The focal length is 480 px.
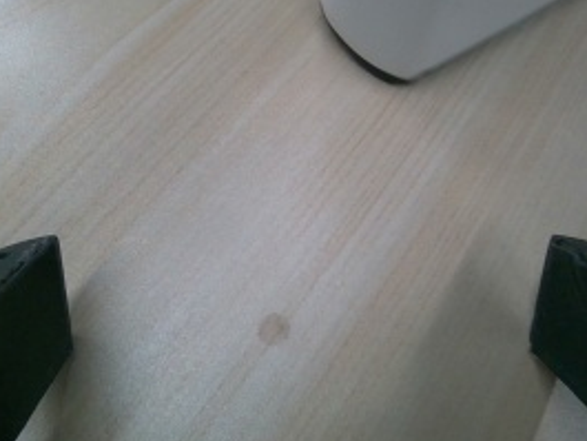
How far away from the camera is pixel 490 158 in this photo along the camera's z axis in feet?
0.405

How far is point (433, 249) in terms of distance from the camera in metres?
0.110

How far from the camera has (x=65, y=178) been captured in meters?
0.110

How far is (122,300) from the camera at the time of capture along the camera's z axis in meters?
0.098

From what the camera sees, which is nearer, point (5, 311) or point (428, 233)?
point (5, 311)

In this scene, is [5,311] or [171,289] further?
[171,289]

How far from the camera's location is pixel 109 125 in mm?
118

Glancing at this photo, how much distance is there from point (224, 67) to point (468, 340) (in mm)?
90

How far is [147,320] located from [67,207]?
34 millimetres

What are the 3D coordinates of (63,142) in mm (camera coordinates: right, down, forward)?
(-57, -19, 115)

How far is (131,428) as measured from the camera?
0.087 m

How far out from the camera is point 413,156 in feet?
0.400

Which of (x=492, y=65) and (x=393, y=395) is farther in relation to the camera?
(x=492, y=65)

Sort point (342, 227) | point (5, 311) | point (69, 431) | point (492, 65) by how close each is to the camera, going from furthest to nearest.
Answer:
point (492, 65) > point (342, 227) > point (69, 431) > point (5, 311)

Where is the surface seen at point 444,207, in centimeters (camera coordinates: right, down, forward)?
(3.5, -0.3, 11.6)

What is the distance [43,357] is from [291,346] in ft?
0.152

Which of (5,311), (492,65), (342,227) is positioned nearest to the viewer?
(5,311)

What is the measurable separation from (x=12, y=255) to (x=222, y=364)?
0.044 m

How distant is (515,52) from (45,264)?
135 millimetres

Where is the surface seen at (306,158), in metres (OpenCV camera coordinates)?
(0.003, -0.015, 0.119)

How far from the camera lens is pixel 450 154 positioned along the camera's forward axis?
123mm

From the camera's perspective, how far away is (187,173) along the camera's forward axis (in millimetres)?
114

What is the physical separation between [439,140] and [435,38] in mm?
25
